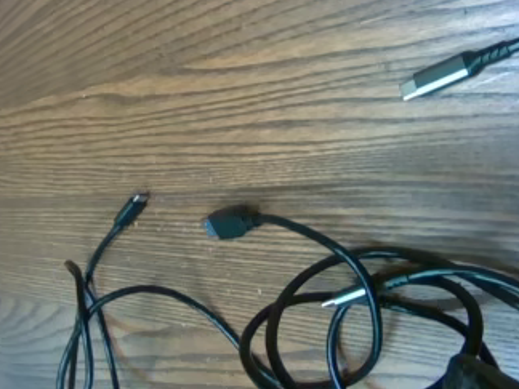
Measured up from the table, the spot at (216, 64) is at 0.0cm.
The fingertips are 17.4cm off the table.
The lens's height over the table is 24.1cm.
